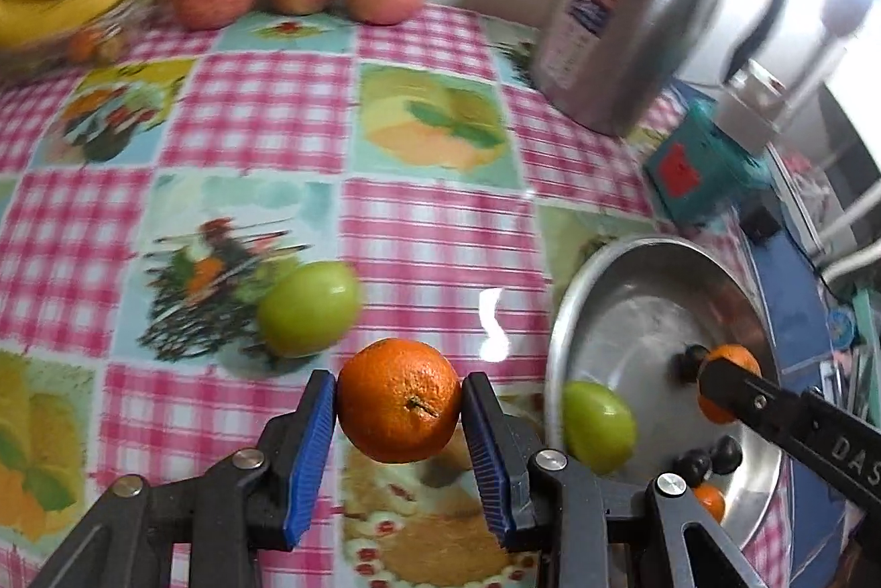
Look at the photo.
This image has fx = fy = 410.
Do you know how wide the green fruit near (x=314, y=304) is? About 0.051 metres across.
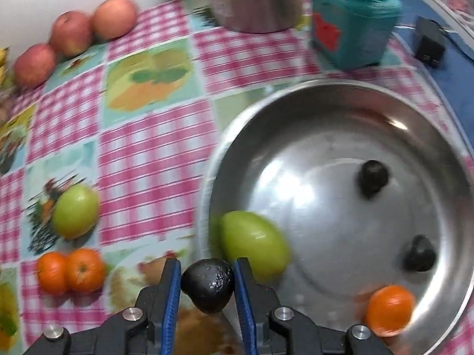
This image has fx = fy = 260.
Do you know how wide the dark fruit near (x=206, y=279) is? About 0.024 metres across.
